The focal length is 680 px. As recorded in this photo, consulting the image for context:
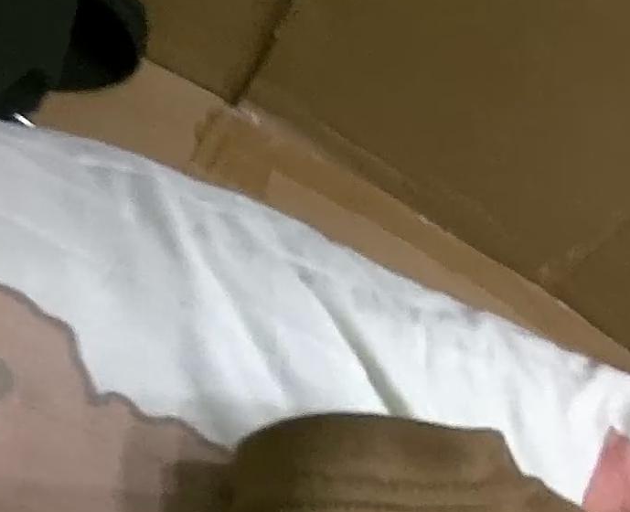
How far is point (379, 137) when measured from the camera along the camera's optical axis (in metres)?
0.359

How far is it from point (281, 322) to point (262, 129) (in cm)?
15.1

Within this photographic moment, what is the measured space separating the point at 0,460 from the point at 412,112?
0.264 m

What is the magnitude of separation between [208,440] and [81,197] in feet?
0.322

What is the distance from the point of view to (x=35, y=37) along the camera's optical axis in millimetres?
242

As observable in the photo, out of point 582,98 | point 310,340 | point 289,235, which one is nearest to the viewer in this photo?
point 310,340

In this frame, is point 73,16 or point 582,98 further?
point 582,98

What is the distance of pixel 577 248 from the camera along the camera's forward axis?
0.376 m

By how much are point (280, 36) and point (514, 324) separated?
18.9cm

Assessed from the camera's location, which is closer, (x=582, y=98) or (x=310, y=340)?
(x=310, y=340)

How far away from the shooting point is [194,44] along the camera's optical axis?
343 millimetres

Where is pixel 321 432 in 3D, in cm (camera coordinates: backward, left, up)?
(-16.9, -0.2, -4.5)

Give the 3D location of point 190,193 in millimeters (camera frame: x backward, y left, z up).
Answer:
(-258, 48, 25)

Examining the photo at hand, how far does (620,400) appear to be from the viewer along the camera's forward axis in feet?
1.102

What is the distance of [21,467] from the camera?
16.2 cm

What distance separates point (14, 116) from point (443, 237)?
23.7 cm

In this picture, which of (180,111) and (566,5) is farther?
(180,111)

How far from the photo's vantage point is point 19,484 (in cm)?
15.9

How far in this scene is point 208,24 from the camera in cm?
33.5

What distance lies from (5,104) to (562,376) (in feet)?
0.935

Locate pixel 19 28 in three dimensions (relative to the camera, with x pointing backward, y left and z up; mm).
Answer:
(-234, 111, 95)

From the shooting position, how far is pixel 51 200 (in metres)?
0.220

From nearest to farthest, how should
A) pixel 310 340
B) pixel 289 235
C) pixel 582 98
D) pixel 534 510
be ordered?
pixel 534 510 → pixel 310 340 → pixel 289 235 → pixel 582 98
